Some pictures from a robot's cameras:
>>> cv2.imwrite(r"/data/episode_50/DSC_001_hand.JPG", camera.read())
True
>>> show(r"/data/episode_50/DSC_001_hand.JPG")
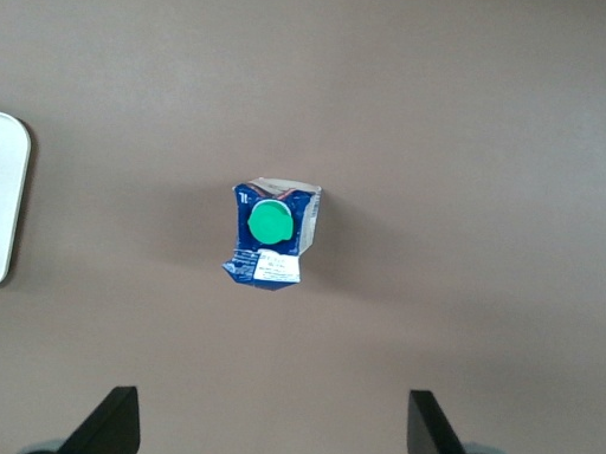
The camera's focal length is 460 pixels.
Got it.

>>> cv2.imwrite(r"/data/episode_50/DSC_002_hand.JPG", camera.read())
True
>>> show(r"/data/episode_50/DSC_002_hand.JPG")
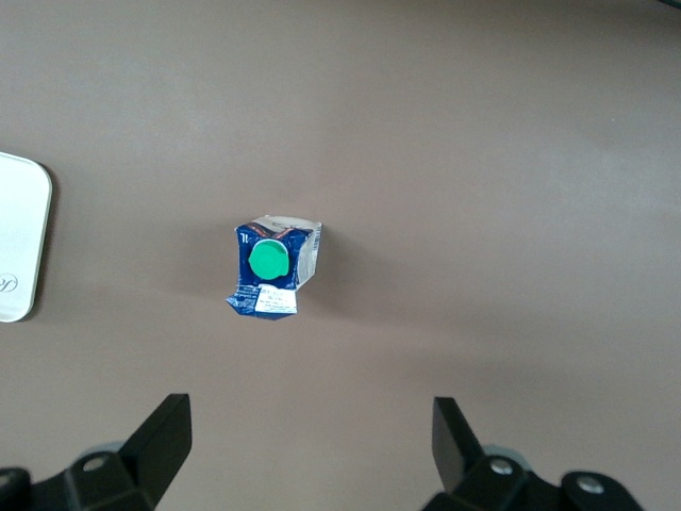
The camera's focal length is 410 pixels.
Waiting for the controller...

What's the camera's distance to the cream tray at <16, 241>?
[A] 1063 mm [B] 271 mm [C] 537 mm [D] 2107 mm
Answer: C
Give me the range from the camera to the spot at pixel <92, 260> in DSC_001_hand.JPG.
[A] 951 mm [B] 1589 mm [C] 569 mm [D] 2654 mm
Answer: C
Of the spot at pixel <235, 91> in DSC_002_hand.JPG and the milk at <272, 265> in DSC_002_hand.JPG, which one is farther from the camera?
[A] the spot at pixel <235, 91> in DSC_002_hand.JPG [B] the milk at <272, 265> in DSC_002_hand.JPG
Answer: A
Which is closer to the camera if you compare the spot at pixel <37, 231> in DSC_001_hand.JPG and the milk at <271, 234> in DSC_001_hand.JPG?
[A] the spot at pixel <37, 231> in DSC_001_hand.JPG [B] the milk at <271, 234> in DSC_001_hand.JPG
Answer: B
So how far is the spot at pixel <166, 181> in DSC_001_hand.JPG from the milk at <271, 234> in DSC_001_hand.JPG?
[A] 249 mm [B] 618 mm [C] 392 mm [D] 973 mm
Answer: A
